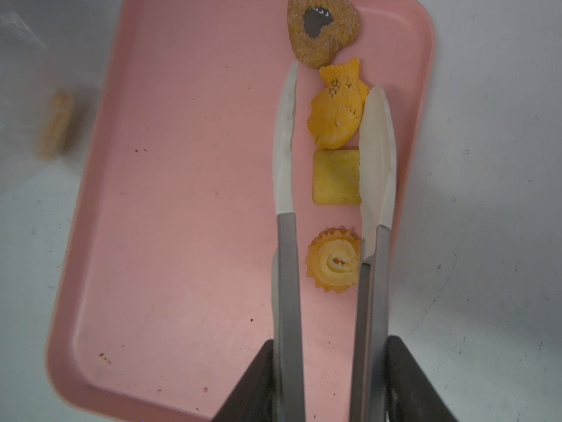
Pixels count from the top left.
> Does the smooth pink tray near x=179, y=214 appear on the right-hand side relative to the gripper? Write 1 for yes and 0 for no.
0
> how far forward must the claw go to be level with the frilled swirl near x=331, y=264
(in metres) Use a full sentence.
Depth-wise, along the approach, the frilled swirl near x=331, y=264 lies in front of the fingers by 0.069 metres.
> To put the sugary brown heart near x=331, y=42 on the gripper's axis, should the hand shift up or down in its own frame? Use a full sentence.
In the tool frame, pointing straight at the sugary brown heart near x=331, y=42 requires the gripper to move up.
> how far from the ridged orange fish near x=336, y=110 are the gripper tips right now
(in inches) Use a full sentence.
Right now, the ridged orange fish near x=336, y=110 is 5.2 inches from the gripper tips.
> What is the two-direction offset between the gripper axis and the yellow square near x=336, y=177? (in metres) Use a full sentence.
The sideways and vertical offset from the gripper's axis to the yellow square near x=336, y=177 is 0.009 metres to the right and 0.037 metres up.
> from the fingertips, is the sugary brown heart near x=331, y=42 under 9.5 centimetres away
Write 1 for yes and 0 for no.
0
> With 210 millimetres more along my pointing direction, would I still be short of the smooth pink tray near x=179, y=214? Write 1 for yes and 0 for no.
0
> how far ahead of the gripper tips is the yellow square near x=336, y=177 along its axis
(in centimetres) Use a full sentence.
Moving straight along its axis, the tool tip reaches the level of the yellow square near x=336, y=177 after 9.2 centimetres.
